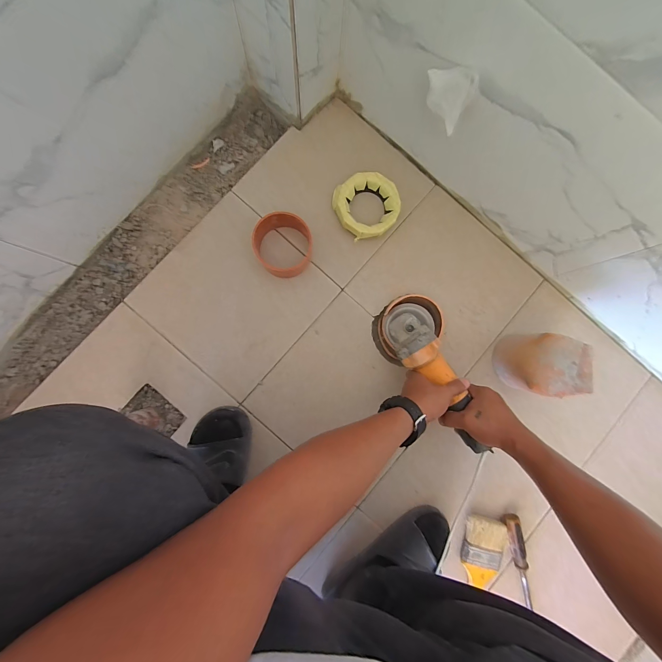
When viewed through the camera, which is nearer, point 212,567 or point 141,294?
point 212,567

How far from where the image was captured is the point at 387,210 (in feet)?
1.892

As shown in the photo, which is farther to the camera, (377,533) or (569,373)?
(377,533)

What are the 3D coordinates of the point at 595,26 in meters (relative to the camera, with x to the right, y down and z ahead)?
(0.262, -0.302, 0.288)

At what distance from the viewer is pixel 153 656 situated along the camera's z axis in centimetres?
13.3

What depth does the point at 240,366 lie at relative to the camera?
55.6 cm

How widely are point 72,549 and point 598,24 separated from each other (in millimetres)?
596

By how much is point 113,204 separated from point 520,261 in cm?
78.4

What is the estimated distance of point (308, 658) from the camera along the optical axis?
0.714 feet

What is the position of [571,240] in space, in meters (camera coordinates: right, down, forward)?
(0.404, -0.152, 0.490)

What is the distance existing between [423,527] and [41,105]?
0.814 metres

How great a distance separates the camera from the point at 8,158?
0.343 m

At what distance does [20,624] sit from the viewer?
14.6 centimetres

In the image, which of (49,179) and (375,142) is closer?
(49,179)

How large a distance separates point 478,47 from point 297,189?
0.344 m

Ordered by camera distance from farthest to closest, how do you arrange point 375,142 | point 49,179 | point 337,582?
point 375,142, point 337,582, point 49,179

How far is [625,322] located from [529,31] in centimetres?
50.6

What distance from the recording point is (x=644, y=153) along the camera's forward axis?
1.101 feet

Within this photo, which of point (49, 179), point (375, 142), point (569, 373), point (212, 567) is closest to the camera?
point (212, 567)

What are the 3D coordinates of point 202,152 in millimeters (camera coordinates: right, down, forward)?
(-262, -362, 591)

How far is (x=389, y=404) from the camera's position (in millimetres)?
418

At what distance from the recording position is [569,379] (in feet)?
1.511

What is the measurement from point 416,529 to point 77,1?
0.850m
